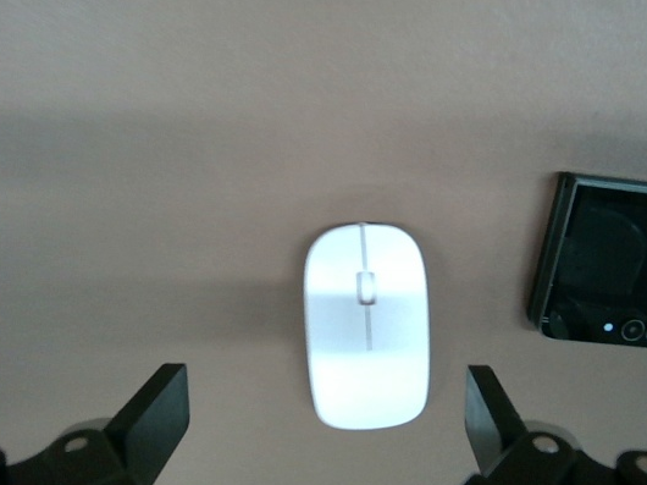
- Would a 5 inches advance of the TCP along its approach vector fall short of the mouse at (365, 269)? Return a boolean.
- False
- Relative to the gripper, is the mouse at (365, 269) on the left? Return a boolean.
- False
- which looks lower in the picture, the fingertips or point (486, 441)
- Point (486, 441) is lower in the picture.
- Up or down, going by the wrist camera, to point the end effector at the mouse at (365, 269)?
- Needs to go up.
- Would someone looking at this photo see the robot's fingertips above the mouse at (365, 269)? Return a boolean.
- False.
